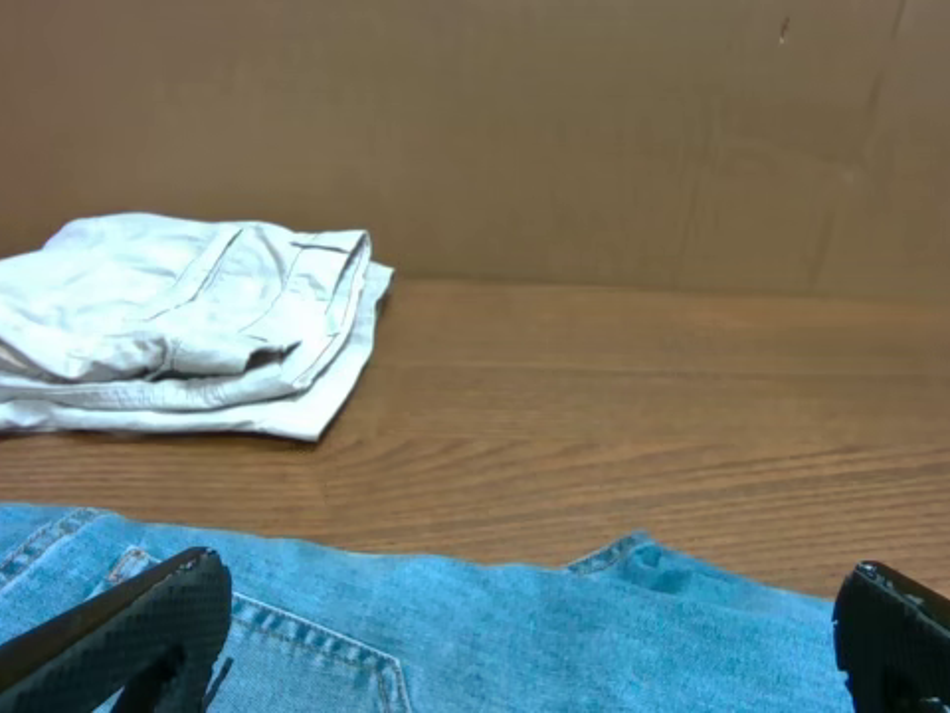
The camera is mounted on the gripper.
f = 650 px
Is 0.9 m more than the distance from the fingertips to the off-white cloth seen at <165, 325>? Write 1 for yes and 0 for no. 1
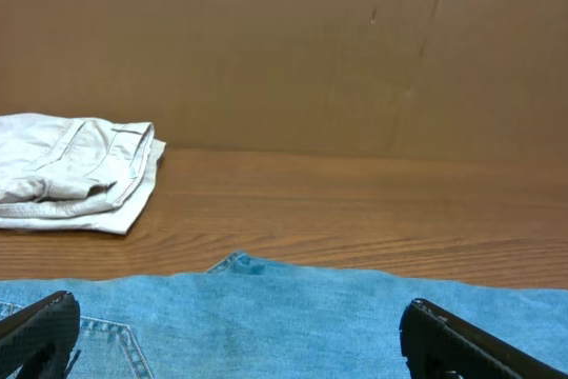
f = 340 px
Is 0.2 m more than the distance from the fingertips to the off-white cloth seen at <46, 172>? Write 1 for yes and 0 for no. 0
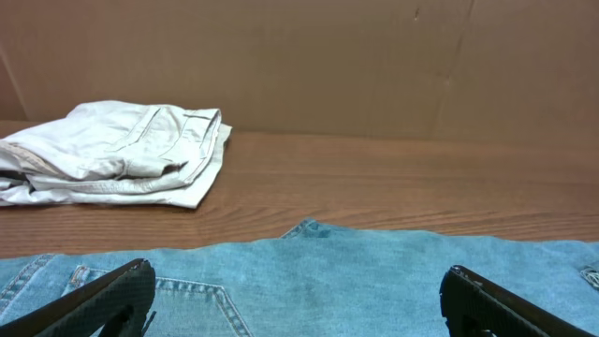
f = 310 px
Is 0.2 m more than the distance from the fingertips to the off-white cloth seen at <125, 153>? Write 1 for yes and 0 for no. 0
